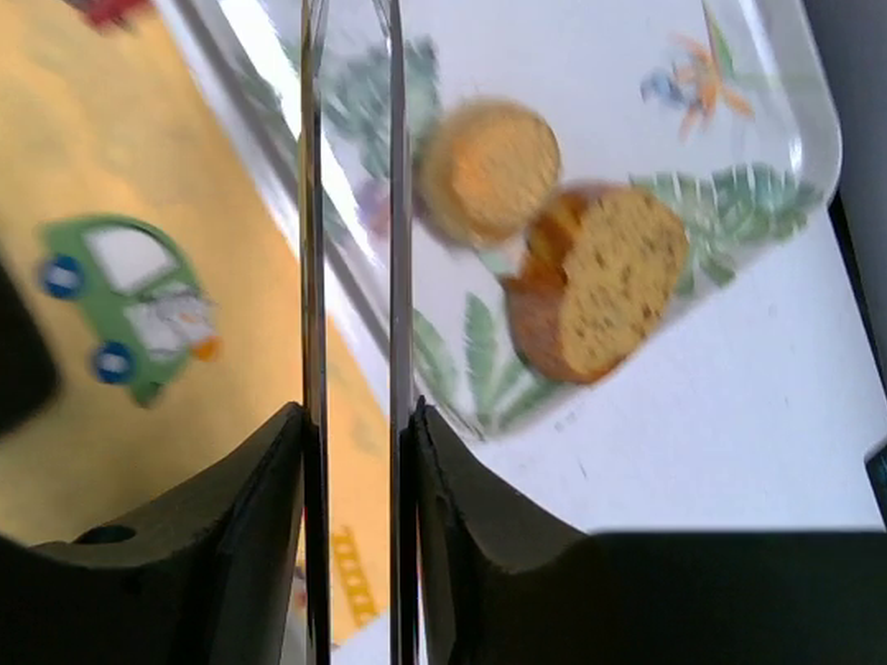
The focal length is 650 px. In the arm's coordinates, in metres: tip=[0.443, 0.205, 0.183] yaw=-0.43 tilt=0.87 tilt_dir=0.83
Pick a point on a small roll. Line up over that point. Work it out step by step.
Small roll: pixel (486, 168)
Spot straight below the gripper: (255, 356)
Error right in the picture ≈ 0.095 m
Error up in the picture ≈ 0.085 m
Picture right, in the arm's axes = (cos(yaw), sin(yaw)) = (cos(-0.43), sin(-0.43)) = (0.909, -0.417)
Picture up, in the arm's axes = (-sin(yaw), cos(yaw)) = (0.417, 0.909)
Move = error right · picture right + error up · picture up = 0.095 · (0.909, -0.417) + 0.085 · (0.417, 0.909) = (0.122, 0.038) m
Goal = tip + move = (0.443, 0.205) + (0.122, 0.038) = (0.565, 0.243) m
Length of the move = √(0.122² + 0.038²) = 0.128 m
Lined up already (within 0.02 m)? 0.128 ≥ 0.02, so no
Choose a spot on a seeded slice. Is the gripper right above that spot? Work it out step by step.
Seeded slice: pixel (601, 279)
Spot straight below the gripper: (255, 356)
Error right in the picture ≈ 0.170 m
Error up in the picture ≈ 0.038 m
Picture right, in the arm's axes = (cos(yaw), sin(yaw)) = (cos(-0.43), sin(-0.43)) = (0.909, -0.417)
Picture up, in the arm's axes = (-sin(yaw), cos(yaw)) = (0.417, 0.909)
Move = error right · picture right + error up · picture up = 0.170 · (0.909, -0.417) + 0.038 · (0.417, 0.909) = (0.170, -0.036) m
Goal = tip + move = (0.443, 0.205) + (0.170, -0.036) = (0.613, 0.169) m
Length of the move = √(0.170² + (-0.036)²) = 0.174 m
Lined up (within 0.02 m)? 0.174 ≥ 0.02, so no
